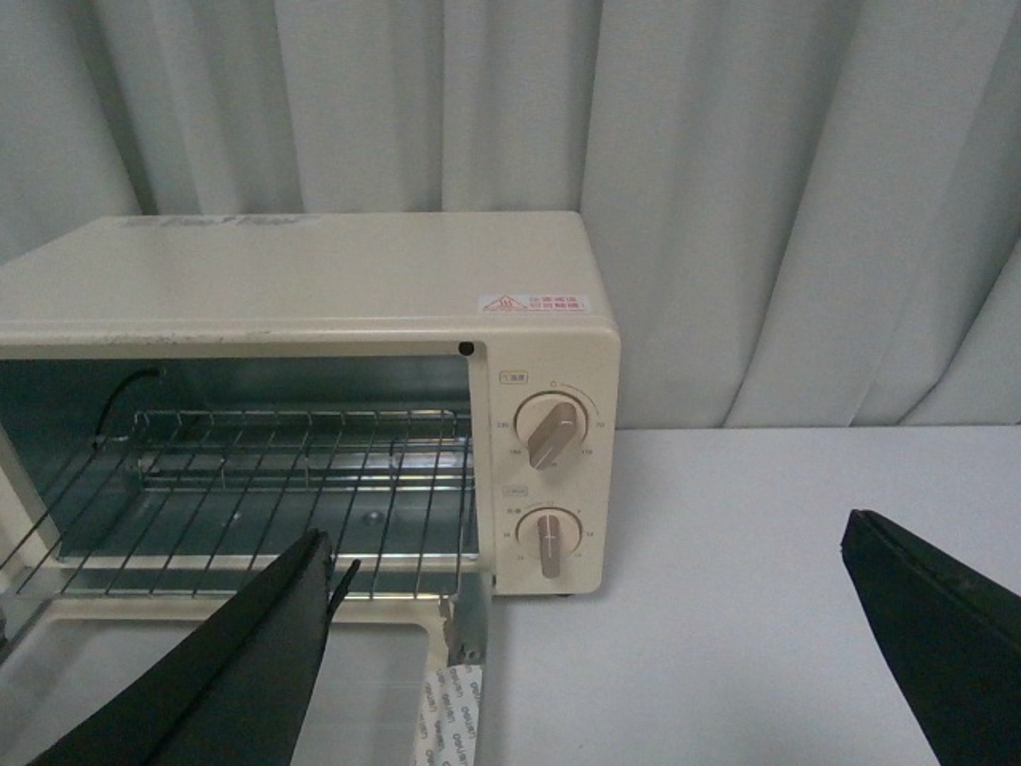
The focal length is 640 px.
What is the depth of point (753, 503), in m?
0.49
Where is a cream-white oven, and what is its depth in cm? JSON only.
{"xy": [203, 463], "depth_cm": 46.9}
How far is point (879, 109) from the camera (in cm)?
39.9
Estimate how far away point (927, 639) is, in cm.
8.2
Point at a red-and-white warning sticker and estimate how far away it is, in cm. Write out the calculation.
Position in the image: (512, 302)
Opposite edges: (479, 303), (589, 303)
Span in the image = 589 - 479 = 110 px
True span: about 5.4 cm
Depth = focal length * true span / span in the image = 640 * 5.4 / 110 = 31.4 cm
